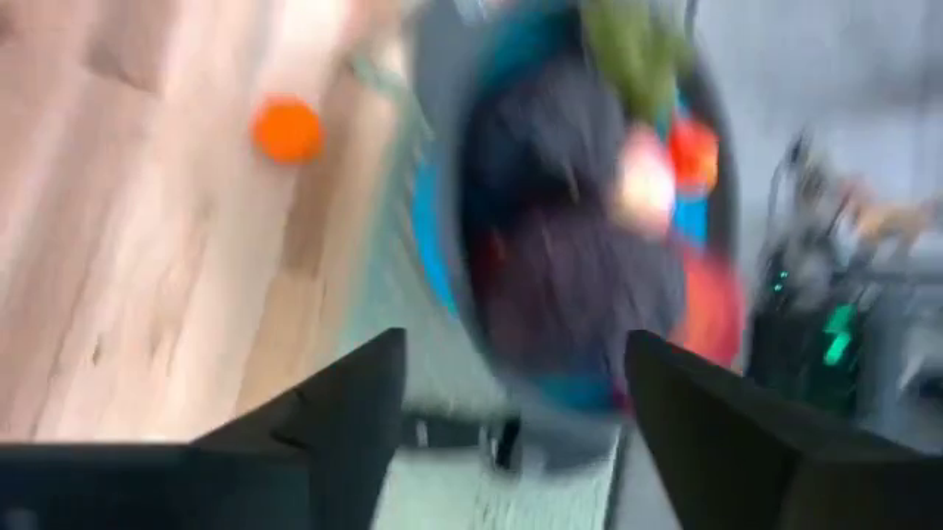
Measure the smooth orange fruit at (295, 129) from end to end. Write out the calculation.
True size ≈ 4.4 cm
Edges: (252, 129), (320, 129)
Size in pixels = 320 - 252 = 68 px
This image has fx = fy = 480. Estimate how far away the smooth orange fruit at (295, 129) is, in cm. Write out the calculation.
Distance from the camera = focal length · true size / size in pixels = 480 · 4.4 / 68 = 31.1 cm
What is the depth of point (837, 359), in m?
2.630
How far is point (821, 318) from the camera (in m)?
2.744
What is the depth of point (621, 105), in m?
0.200
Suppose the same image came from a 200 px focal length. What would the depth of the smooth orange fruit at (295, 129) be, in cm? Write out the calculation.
Distance from the camera = focal length · true size / size in pixels = 200 · 4.4 / 68 = 12.9 cm
